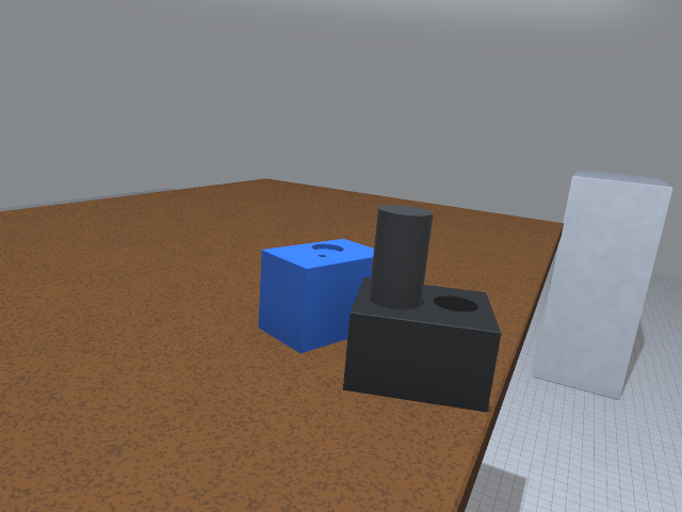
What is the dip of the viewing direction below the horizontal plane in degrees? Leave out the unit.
15
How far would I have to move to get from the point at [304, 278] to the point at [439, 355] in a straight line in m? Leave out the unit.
0.114
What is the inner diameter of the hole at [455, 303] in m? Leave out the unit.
0.032
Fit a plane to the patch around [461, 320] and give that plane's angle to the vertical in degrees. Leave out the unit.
90
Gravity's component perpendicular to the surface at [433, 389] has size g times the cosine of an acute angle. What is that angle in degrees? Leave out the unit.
90
